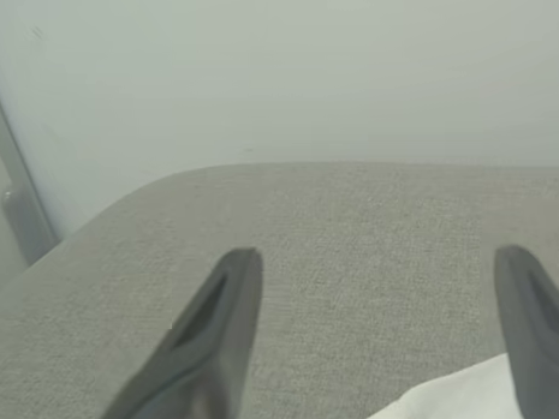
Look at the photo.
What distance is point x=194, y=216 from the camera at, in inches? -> Roughly 17.3 in.
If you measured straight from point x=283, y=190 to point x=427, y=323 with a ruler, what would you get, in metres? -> Just about 0.197 m.
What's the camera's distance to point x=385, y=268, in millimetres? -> 326 mm, roughly.
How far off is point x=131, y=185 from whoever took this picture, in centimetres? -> Somewhere near 82.2 cm.
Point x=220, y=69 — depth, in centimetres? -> Point x=220, y=69 sits about 67.5 cm away.
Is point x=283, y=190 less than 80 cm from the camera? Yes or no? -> yes
